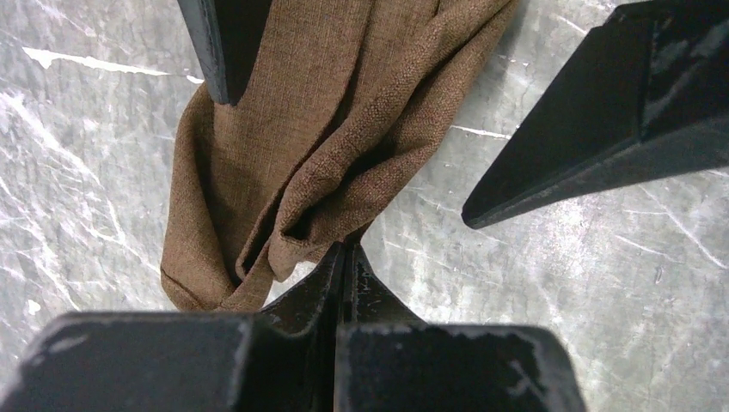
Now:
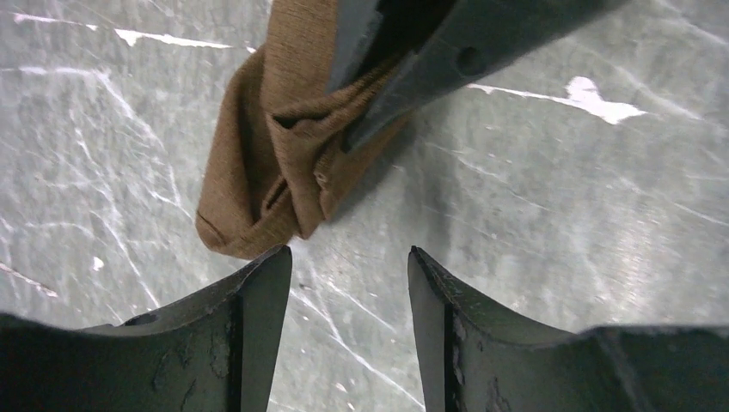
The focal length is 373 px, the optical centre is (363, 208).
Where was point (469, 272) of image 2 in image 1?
[433, 303]
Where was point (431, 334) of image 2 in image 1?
on the gripper
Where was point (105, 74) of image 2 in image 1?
[16, 99]
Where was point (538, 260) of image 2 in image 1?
[497, 289]
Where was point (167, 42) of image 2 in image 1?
[90, 66]
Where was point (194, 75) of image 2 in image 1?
[128, 104]
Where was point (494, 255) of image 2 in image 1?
[456, 286]
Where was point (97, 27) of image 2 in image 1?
[0, 45]
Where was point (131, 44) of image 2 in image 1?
[46, 66]
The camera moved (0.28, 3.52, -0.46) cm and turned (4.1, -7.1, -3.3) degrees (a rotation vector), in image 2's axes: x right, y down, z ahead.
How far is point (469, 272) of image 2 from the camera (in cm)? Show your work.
Match in image 1: (433, 303)
Lens distortion: small
Without the rotation = (433, 303) rotated by (-4.1, 7.1, 3.3) degrees = (478, 341)
Shift in y = 341 - 272 = 69 px
Pixels from centre = 341 - 208 = 133 px
Depth = (focal length * move down - pixels from centre * move ahead) / shift = (373 * 3.52 - 133 * (-0.46)) / 69 = (1312.96 - (-61.18)) / 69 = 1374.14 / 69 = 19.9 cm
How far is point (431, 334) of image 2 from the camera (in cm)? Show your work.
Match in image 1: it moves with the camera, so can't triangulate
Depth by eye: about 9.8 cm
